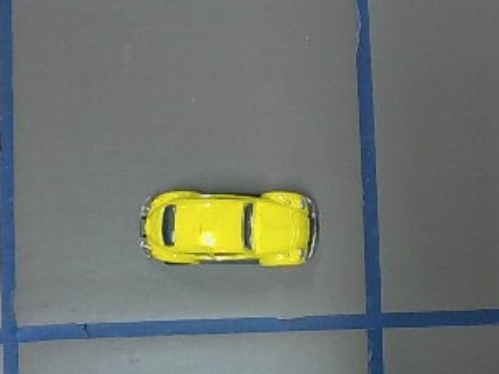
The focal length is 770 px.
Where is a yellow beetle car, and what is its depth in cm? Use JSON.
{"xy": [192, 228], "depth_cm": 47.6}
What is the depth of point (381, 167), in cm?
51.4
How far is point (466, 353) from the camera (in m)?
0.506
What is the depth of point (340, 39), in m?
0.518
